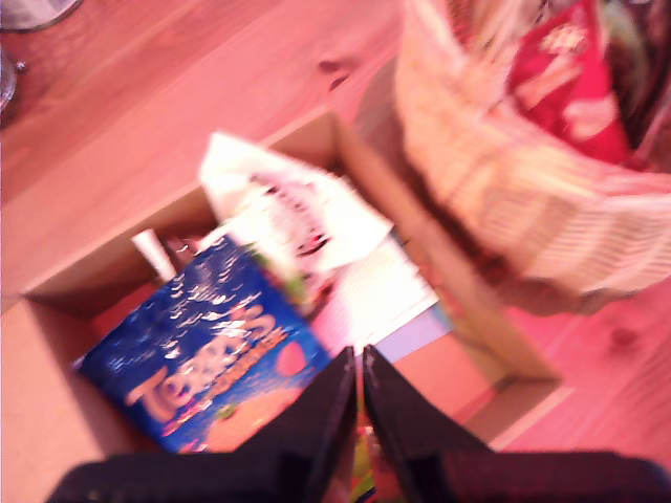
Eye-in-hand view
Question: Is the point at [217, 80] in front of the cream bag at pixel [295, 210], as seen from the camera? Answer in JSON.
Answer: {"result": false}

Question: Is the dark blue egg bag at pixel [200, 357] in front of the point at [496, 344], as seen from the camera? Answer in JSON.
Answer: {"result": true}

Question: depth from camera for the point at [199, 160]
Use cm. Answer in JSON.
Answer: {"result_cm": 34.2}

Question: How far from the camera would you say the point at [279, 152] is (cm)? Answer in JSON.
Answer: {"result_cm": 27.6}

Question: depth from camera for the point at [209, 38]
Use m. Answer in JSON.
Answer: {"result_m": 0.377}

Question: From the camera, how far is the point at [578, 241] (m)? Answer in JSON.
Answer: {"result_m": 0.216}

